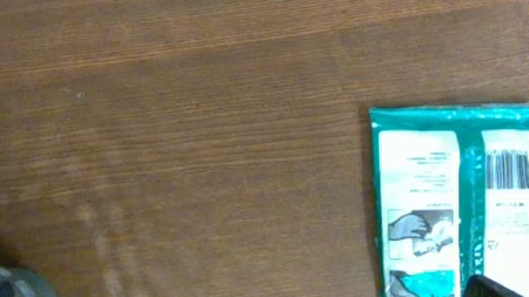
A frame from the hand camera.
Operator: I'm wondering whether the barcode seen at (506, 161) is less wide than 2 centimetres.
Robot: no
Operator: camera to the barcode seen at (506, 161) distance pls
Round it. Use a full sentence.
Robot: Measured from the camera, the barcode seen at (506, 161) is 35 centimetres away.
